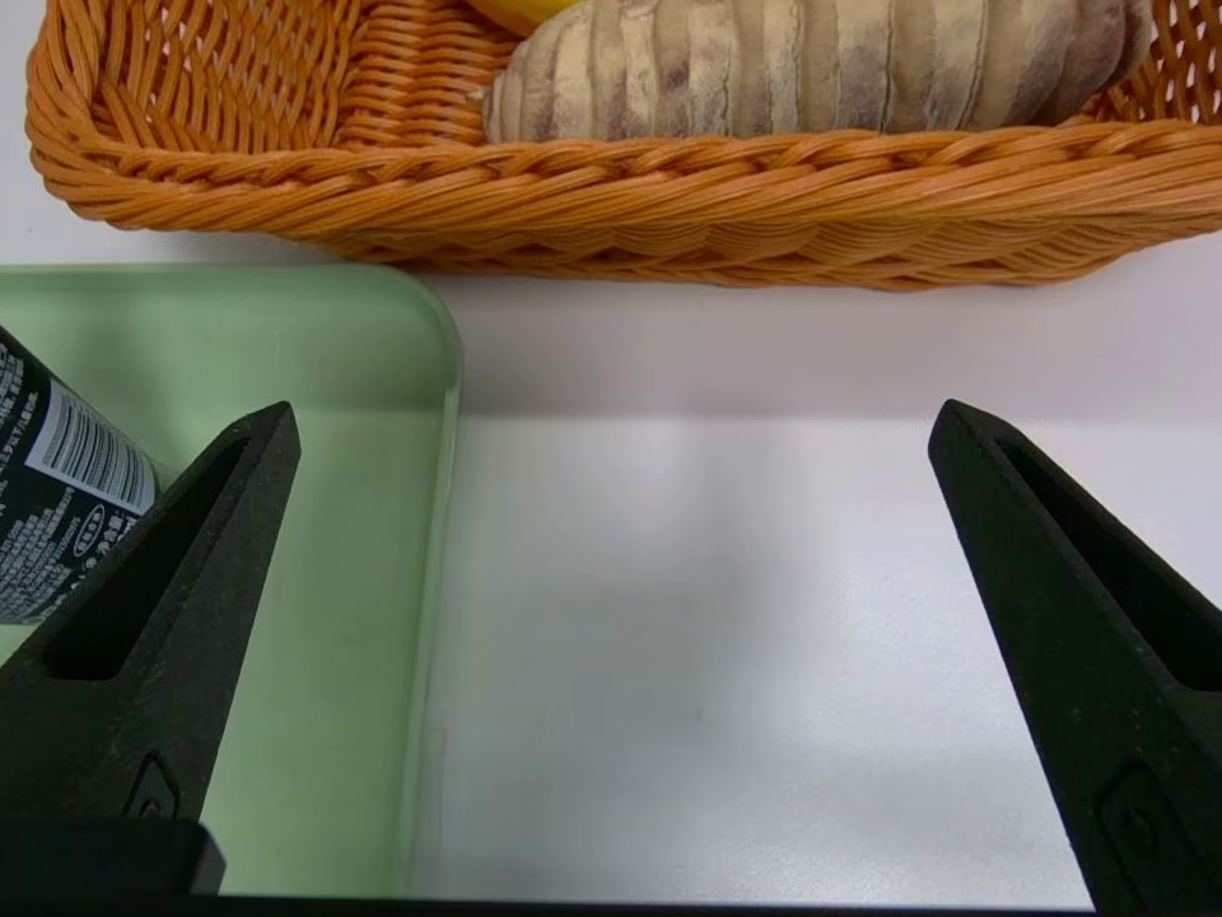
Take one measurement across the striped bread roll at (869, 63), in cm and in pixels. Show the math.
Real size: about 14.3 cm
Endpoints: (499, 72), (1141, 57)
Size in pixels = sqrt((1141 - 499)^2 + (72 - 57)^2) = 642 px
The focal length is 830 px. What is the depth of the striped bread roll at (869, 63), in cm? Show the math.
Distance from the camera = focal length * real size / size in pixels = 830 * 14.3 / 642 = 18.5 cm
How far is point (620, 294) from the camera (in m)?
0.250
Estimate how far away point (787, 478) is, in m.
0.225
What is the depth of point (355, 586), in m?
0.226
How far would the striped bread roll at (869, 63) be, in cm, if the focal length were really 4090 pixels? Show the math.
Distance from the camera = focal length * real size / size in pixels = 4090 * 14.3 / 642 = 91.1 cm
